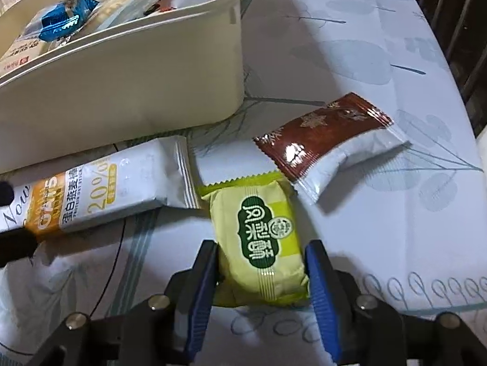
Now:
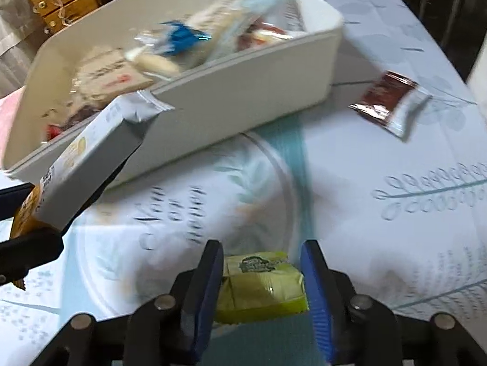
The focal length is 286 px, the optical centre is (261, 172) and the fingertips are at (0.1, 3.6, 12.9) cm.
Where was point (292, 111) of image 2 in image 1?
[178, 128]
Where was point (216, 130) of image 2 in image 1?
[79, 132]
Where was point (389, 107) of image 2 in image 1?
[316, 151]
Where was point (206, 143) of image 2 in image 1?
[76, 147]
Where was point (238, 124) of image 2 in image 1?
[104, 131]
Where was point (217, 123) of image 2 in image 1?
[76, 126]
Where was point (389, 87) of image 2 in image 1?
[336, 118]
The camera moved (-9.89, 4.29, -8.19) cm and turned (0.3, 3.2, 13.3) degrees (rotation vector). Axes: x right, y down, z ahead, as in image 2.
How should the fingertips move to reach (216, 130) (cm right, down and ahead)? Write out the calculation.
Same point in image 1: (79, 132)
Lens distortion: too large to triangulate
Depth by eye ≈ 23.9 cm
Right of the camera = (x − centre x) × depth / focal length = (216 − 261) × 23.9 / 286 = -3.8 cm
Down from the camera = (y − centre y) × depth / focal length = (130 − 172) × 23.9 / 286 = -3.5 cm
Offset = (right, down, depth) − fingertips = (-3.8, -3.5, 23.9) − (0.1, 3.6, 12.9) = (-3.9, -7.1, 11.0) cm
Between the fingers? no
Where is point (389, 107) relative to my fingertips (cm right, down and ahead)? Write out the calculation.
Same point in image 1: (316, 151)
Lens distortion: too large to triangulate
Depth by eye ≈ 23.8 cm
Right of the camera ≈ 11.7 cm
Down from the camera ≈ -6.0 cm
Offset = (right, down, depth) − fingertips = (11.7, -6.0, 23.8) − (0.1, 3.6, 12.9) = (11.6, -9.6, 10.9) cm
Between the fingers? no
